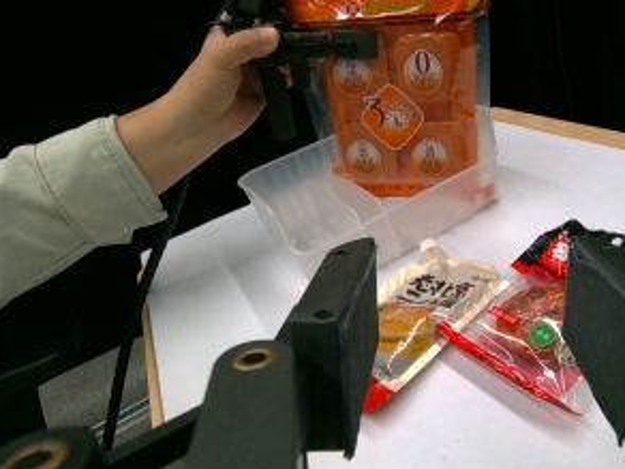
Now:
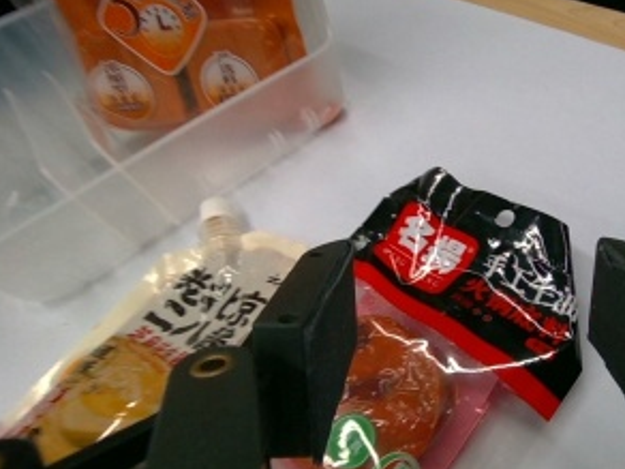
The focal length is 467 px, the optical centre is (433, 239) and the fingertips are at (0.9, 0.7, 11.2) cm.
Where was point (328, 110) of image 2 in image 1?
[489, 196]
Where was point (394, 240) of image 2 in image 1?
[550, 255]
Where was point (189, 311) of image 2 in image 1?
[422, 294]
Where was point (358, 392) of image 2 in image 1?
[547, 314]
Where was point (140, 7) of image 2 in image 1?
[386, 112]
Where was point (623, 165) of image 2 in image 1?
out of view
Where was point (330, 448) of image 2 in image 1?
[531, 337]
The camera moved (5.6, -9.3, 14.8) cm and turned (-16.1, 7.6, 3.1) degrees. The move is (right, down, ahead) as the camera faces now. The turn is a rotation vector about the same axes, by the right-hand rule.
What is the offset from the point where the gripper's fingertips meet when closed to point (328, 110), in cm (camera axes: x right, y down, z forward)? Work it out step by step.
In image 1: (489, 196)
Lens distortion: small
With the camera's turn undone = (489, 196) rotated by (16.1, -7.6, -3.1) degrees = (422, 56)
Disparity in x = 422 - 328 = 94 px
Pixels from centre = 422 - 433 = -11 px
Depth = (focal length · move right - pixels from centre · move ahead) / disparity = (467 · 5.6 - (-11) · 14.8) / 94 = (2615.2 - (-162.8)) / 94 = 2778 / 94 = 29.6 cm
Right of the camera = (x - centre x) · depth / focal length = (328 - 433) · 29.6 / 467 = -6.7 cm
Down from the camera = (y - centre y) · depth / focal length = (110 - 239) · 29.6 / 467 = -8.2 cm
From the fingertips = (right, down, depth) - fingertips = (-6.7, -8.2, 29.6) - (0.9, 0.7, 11.2) = (-7.6, -8.9, 18.4) cm
If I closed now, would that point be between the fingertips? no
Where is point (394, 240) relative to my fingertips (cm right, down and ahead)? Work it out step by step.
In image 1: (550, 255)
Lens distortion: small
With the camera's turn undone = (550, 255) rotated by (16.1, -7.6, -3.1) degrees = (485, 118)
Disparity in y = 118 - 240 = -122 px
Pixels from centre = 118 - 239 = -121 px
Depth = (focal length · move down - pixels from centre · move ahead) / disparity = (467 · (-9.3) - (-121) · 14.8) / (-122) = (-4343.1 - (-1790.8)) / (-122) = -2552.3 / (-122) = 20.9 cm
Right of the camera = (x - centre x) · depth / focal length = (394 - 433) · 20.9 / 467 = -1.7 cm
Down from the camera = (y - centre y) · depth / focal length = (240 - 239) · 20.9 / 467 = 0.0 cm
From the fingertips = (right, down, depth) - fingertips = (-1.7, 0.0, 20.9) - (0.9, 0.7, 11.2) = (-2.6, -0.7, 9.7) cm
If I closed now, would that point be between the fingertips? no
